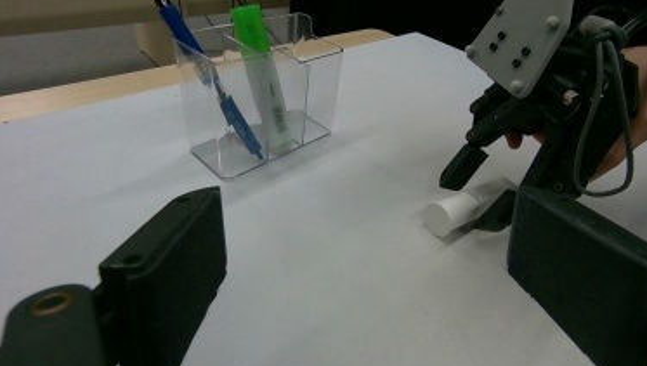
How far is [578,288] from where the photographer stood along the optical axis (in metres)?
0.071

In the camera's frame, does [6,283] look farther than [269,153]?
No

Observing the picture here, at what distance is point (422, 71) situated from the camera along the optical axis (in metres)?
0.530

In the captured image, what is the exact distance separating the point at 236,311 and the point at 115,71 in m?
1.995

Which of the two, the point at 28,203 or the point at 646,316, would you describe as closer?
the point at 646,316

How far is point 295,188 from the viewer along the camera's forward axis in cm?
31.1

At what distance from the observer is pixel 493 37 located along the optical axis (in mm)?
226

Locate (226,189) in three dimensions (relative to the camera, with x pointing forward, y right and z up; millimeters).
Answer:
(302, -77, -5)

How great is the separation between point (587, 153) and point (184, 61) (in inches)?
10.71

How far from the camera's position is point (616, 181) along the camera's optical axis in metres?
0.365

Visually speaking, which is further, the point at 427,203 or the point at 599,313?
the point at 427,203

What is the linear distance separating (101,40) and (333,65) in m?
2.305

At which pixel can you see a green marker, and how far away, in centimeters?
[259, 70], 27.1 centimeters

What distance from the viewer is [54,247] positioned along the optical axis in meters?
0.244

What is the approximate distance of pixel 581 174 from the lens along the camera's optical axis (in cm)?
22.1

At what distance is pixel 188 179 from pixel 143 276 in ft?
0.838

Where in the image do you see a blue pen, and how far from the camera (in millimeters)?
[207, 80], 260 millimeters

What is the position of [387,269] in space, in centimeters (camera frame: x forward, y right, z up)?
(25.4, 4.4, -5.9)

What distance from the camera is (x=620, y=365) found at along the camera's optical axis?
0.211 feet
